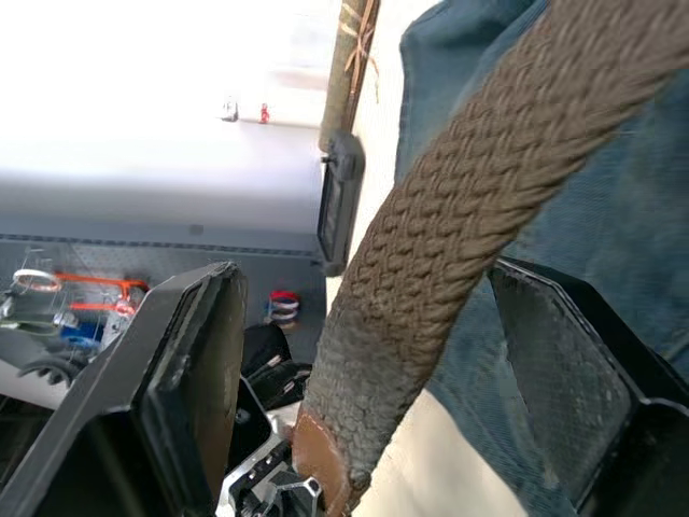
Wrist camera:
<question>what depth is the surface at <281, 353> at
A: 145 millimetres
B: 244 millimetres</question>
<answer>B</answer>
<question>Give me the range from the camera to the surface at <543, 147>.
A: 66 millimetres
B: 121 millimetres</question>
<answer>A</answer>
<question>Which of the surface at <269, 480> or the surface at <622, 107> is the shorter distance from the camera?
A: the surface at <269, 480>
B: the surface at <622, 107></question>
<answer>B</answer>
